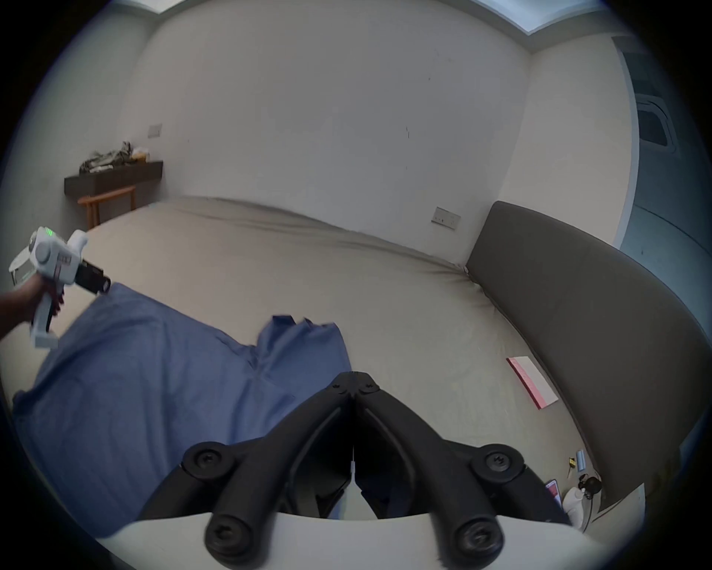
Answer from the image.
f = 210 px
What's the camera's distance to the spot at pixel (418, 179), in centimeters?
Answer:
105.7 cm
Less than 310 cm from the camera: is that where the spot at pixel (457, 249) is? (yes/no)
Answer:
yes
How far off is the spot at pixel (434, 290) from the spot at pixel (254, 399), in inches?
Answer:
29.2 in
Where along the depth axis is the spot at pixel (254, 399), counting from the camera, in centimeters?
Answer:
26.6 cm
